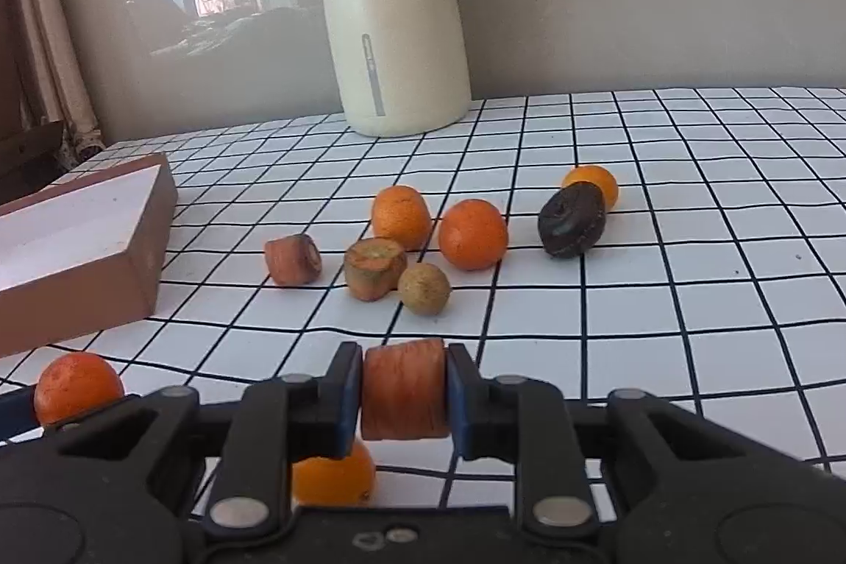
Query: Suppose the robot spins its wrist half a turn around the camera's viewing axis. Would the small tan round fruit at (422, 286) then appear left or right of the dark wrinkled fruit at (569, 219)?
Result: right
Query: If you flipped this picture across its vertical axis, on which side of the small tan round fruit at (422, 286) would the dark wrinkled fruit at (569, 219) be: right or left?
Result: left
